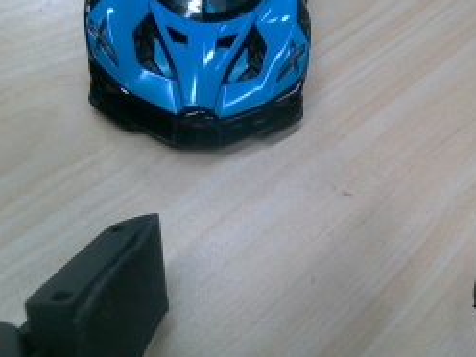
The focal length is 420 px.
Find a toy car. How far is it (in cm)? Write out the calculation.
Pixel: (198, 54)
Edge pixels: (89, 64), (308, 64)
Size in the image = 308 − 89 = 219 px
Physical size ≈ 6.4 cm
Depth = focal length × physical size ÷ size in the image = 420 × 6.4 ÷ 219 = 12.3 cm
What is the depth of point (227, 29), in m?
0.13
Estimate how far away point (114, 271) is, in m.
0.07
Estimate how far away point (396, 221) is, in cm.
13.5
